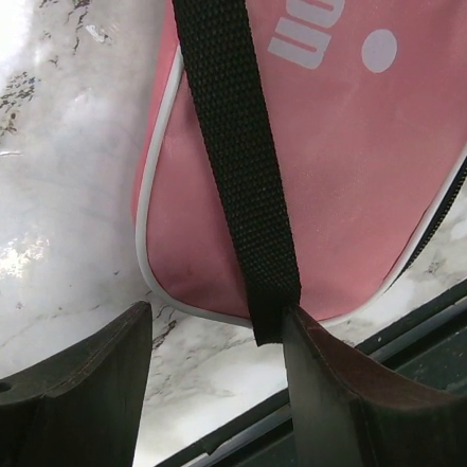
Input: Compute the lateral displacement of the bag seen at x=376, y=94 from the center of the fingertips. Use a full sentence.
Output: The TCP must translate sideways to align with the bag seen at x=376, y=94, by 4.7 centimetres to the right.
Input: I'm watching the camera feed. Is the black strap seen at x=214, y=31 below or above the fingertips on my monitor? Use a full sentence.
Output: In the picture, the black strap seen at x=214, y=31 is above the fingertips.
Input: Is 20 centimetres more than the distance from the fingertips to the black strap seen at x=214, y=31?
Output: Yes
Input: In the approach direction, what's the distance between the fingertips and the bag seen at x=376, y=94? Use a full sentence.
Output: Along the tool axis, the bag seen at x=376, y=94 sits beyond the tool tip by 3.2 centimetres.
